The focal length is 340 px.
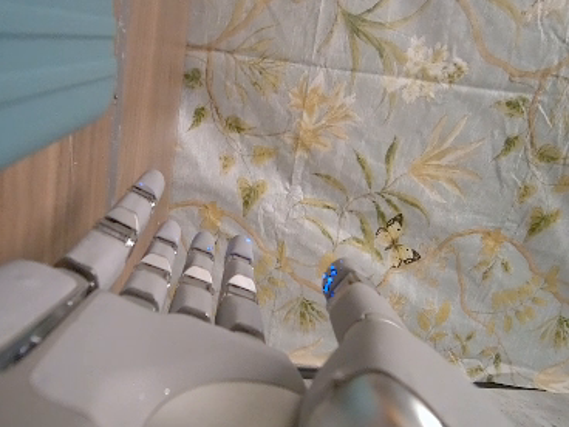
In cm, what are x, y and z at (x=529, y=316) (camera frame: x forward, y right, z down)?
(65.3, 39.3, 16.1)

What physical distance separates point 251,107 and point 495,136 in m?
0.340

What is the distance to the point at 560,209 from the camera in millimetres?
597

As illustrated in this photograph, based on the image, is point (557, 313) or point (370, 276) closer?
point (370, 276)

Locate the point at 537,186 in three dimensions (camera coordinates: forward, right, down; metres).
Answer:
(0.581, 0.352, -0.033)

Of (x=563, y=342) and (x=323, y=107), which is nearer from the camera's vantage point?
(x=323, y=107)

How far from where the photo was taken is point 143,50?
27.8 cm

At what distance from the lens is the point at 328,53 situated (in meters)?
0.492

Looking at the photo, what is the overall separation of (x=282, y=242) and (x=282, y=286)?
0.069 metres

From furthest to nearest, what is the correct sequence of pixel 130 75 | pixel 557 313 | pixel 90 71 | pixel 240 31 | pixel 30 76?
pixel 557 313
pixel 240 31
pixel 130 75
pixel 90 71
pixel 30 76

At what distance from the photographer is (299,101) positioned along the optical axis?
503 mm

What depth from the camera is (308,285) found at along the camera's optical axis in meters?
0.564

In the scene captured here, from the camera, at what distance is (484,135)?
21.58 inches

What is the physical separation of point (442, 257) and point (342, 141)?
24.0 cm

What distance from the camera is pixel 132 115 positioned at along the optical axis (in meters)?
0.269

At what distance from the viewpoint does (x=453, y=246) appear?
595 millimetres

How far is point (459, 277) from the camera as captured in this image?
2.010ft

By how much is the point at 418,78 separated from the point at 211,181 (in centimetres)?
30.8

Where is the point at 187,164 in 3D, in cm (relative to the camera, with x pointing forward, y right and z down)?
(49.6, -14.6, -6.7)

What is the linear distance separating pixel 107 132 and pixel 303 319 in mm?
441

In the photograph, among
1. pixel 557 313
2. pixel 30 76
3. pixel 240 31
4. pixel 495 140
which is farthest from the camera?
pixel 557 313

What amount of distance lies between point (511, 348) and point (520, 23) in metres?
0.466

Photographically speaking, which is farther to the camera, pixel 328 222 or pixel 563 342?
pixel 563 342
